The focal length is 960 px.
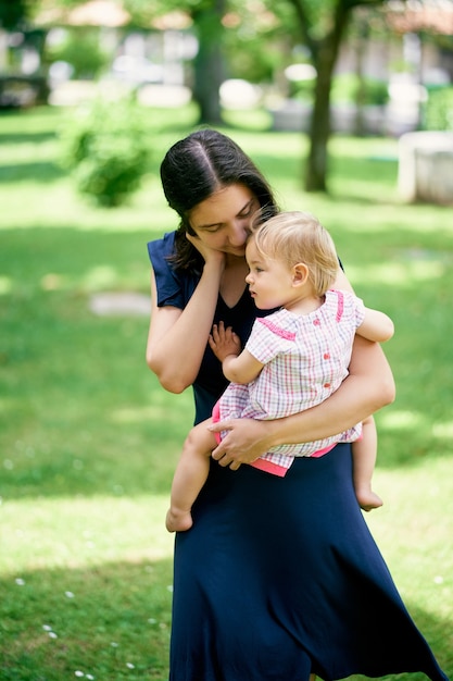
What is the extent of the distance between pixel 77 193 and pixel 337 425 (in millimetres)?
12724

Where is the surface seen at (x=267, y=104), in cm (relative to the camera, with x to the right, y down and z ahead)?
(169, -965, 3931)

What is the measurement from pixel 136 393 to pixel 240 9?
72.8 feet

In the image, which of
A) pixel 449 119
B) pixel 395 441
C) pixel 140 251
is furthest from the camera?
pixel 449 119

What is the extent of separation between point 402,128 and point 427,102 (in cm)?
336

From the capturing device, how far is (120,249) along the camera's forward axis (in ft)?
36.8

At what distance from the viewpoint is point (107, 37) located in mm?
61531

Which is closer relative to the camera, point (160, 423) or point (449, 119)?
point (160, 423)

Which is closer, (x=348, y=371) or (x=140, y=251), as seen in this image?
(x=348, y=371)

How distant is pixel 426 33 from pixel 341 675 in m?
17.0

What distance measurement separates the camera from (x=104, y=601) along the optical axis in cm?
387

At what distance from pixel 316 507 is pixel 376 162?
18.4 m

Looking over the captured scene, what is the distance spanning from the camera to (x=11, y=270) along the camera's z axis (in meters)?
10.3

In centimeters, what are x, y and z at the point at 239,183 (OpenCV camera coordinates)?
(3, -39, 235)

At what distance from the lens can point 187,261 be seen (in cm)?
256

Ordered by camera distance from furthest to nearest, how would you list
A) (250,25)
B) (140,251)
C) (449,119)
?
(250,25)
(449,119)
(140,251)

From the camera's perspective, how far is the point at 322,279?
7.43ft

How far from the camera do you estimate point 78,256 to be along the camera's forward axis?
10953mm

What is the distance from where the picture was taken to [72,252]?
11.1 meters

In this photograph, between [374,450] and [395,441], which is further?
[395,441]

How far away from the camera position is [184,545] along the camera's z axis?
98.2 inches

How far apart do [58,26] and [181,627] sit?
46392 mm

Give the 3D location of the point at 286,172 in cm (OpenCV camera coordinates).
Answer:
(110, -310, 1770)
